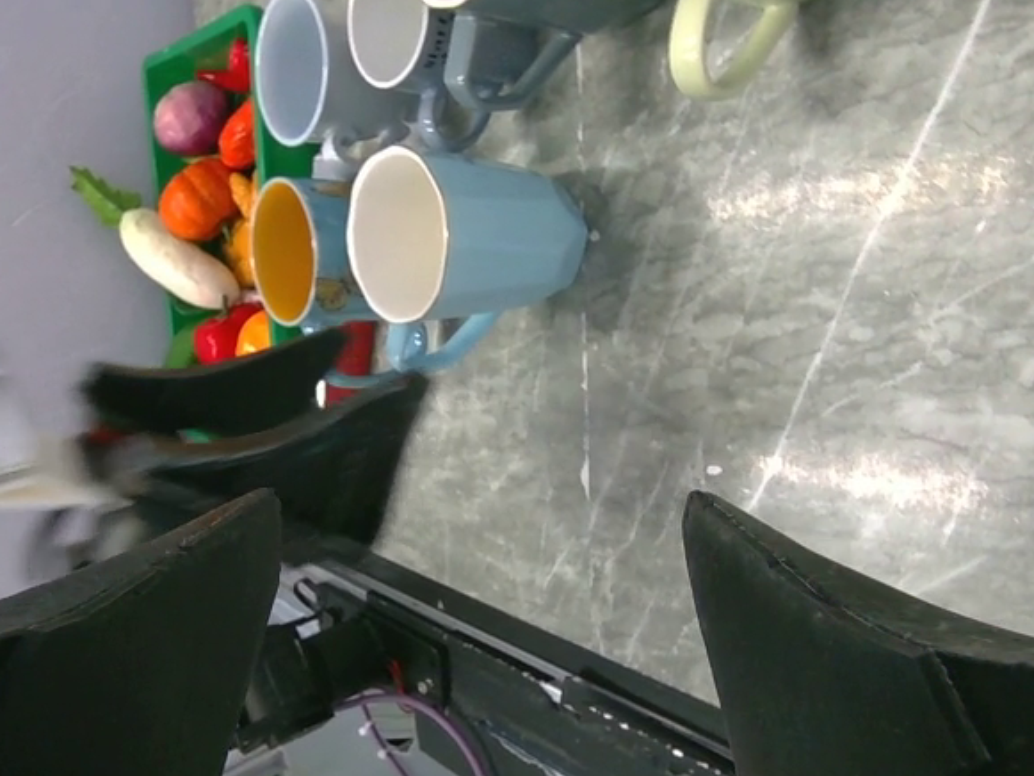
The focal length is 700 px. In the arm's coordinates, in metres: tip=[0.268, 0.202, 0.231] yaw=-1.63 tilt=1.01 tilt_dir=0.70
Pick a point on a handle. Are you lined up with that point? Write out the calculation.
Handle: at (689, 29)
Going straight down, the gripper lands at: (885, 390)
Gap right in the picture ≈ -0.048 m
Gap up in the picture ≈ 0.132 m
Picture right, in the arm's axes = (cos(yaw), sin(yaw)) = (cos(-1.63), sin(-1.63)) = (-0.059, -0.998)
Picture up, in the arm's axes = (-sin(yaw), cos(yaw)) = (0.998, -0.059)
Move = gap right · picture right + gap up · picture up = -0.048 · (-0.059, -0.998) + 0.132 · (0.998, -0.059) = (0.135, 0.040) m
New position = tip + move = (0.268, 0.202) + (0.135, 0.040) = (0.403, 0.242) m
Distance to move = √(0.135² + 0.040²) = 0.141 m
Lined up (within 0.02 m)? 0.141 ≥ 0.02, so no
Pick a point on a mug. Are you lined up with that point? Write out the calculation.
Mug: at (454, 237)
Going straight down, the gripper lands at: (885, 390)
Gap right in the picture ≈ -0.149 m
Gap up in the picture ≈ 0.063 m
Picture right, in the arm's axes = (cos(yaw), sin(yaw)) = (cos(-1.63), sin(-1.63)) = (-0.059, -0.998)
Picture up, in the arm's axes = (-sin(yaw), cos(yaw)) = (0.998, -0.059)
Move = gap right · picture right + gap up · picture up = -0.149 · (-0.059, -0.998) + 0.063 · (0.998, -0.059) = (0.072, 0.145) m
New position = tip + move = (0.268, 0.202) + (0.072, 0.145) = (0.340, 0.347) m
Distance to move = √(0.072² + 0.145²) = 0.162 m
Lined up (within 0.02 m)? 0.162 ≥ 0.02, so no
